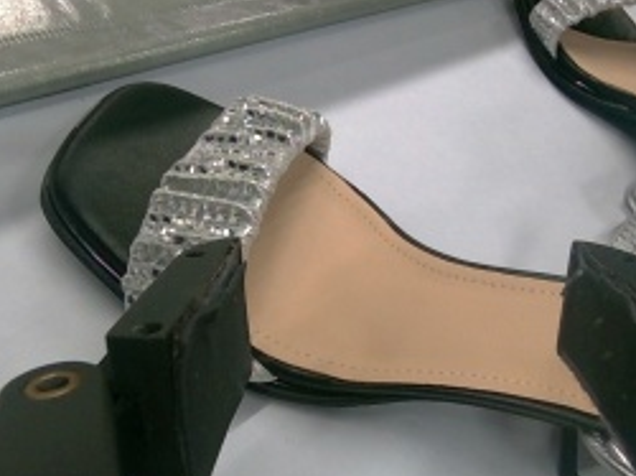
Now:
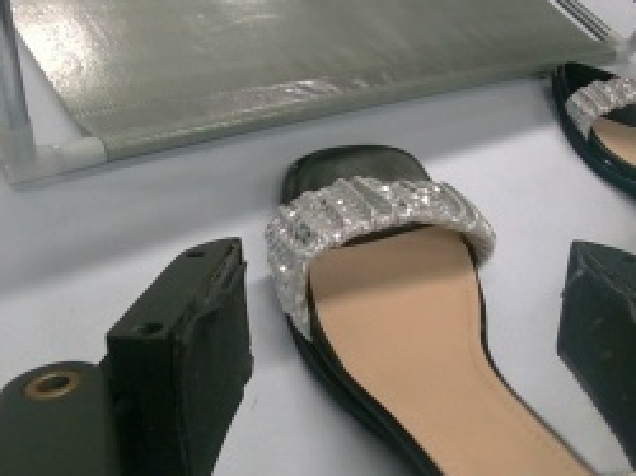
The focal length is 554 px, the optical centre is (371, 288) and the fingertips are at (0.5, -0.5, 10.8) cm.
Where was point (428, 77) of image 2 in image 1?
out of view
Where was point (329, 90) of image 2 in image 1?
[242, 14]
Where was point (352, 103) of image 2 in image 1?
[268, 29]
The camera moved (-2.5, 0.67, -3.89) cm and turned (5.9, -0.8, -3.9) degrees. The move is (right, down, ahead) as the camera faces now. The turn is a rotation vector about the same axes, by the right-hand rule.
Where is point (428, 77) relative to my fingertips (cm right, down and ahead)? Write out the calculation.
Same point in image 1: out of view, so can't triangulate
Depth by eye ≈ 33.1 cm
Right of the camera = (x - centre x) × depth / focal length = (428 - 371) × 33.1 / 554 = 3.4 cm
Down from the camera = (y - centre y) × depth / focal length = (77 - 288) × 33.1 / 554 = -12.6 cm
From the fingertips = (right, down, depth) - fingertips = (3.4, -12.6, 33.1) - (0.5, -0.5, 10.8) = (2.9, -12.1, 22.3) cm
Would closing now pinch that exact spot? no
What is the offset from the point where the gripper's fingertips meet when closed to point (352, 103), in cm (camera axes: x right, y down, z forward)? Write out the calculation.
Same point in image 1: (268, 29)
Lens distortion: small
Corrected for the turn = (268, 29) rotated by (-5.9, 0.8, 3.9) degrees = (295, 90)
Parallax in x = 295 - 352 = -57 px
Pixels from centre = 295 - 371 = -76 px
Depth = (focal length × move right - pixels from centre × move ahead) / parallax = (554 × (-2.5) - (-76) × (-3.89)) / (-57) = (-1385 - 295.64) / (-57) = -1680.64 / (-57) = 29.5 cm
Right of the camera = (x - centre x) × depth / focal length = (352 - 371) × 29.5 / 554 = -1.0 cm
Down from the camera = (y - centre y) × depth / focal length = (103 - 288) × 29.5 / 554 = -9.9 cm
From the fingertips = (right, down, depth) - fingertips = (-1.0, -9.9, 29.5) - (0.5, -0.5, 10.8) = (-1.5, -9.4, 18.7) cm
Would closing now pinch that exact spot? no
